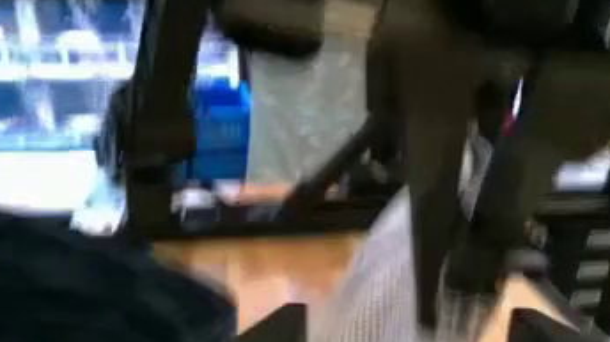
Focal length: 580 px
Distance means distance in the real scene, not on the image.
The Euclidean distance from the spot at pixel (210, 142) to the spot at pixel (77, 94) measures 1.021 m.
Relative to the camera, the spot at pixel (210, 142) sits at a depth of 2.503 m.
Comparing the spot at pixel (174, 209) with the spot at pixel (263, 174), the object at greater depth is the spot at pixel (263, 174).
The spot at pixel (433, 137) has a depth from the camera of 0.156 m.
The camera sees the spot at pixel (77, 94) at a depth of 3.120 m.
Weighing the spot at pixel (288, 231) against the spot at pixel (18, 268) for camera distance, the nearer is the spot at pixel (18, 268).
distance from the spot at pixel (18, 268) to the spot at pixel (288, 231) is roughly 0.271 m
